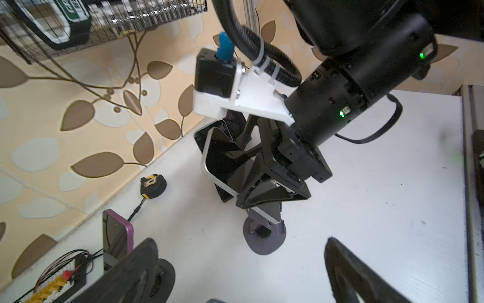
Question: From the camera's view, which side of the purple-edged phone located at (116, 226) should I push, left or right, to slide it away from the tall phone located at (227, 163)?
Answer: right

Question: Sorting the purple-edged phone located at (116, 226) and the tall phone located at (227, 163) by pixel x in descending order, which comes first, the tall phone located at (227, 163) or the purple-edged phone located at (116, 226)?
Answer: the tall phone

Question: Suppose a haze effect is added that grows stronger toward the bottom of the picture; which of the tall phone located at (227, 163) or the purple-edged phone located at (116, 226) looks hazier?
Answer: the purple-edged phone

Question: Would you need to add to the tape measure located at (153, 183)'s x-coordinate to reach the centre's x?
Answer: yes

